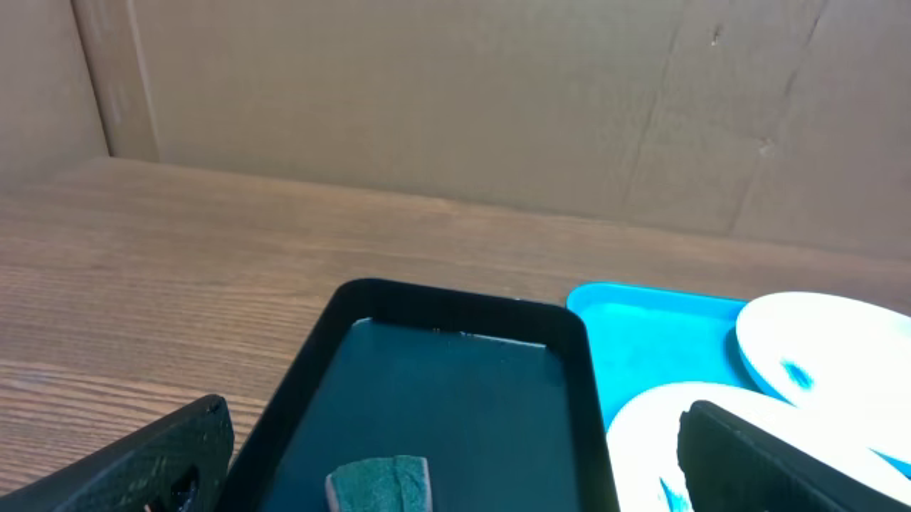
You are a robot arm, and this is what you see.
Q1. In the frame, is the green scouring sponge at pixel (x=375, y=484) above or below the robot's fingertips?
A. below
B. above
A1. A. below

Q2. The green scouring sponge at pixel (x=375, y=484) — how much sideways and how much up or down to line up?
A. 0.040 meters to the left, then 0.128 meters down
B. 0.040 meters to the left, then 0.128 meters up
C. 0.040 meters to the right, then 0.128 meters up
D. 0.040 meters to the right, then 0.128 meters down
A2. A. 0.040 meters to the left, then 0.128 meters down

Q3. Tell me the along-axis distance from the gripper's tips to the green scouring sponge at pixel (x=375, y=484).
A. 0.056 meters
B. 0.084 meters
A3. B. 0.084 meters

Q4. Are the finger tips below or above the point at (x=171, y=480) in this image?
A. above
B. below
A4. A. above

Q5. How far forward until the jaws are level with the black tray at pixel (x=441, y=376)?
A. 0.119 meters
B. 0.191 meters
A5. B. 0.191 meters

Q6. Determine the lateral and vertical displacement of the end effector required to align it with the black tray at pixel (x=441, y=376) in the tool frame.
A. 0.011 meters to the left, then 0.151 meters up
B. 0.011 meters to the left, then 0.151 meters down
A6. B. 0.011 meters to the left, then 0.151 meters down

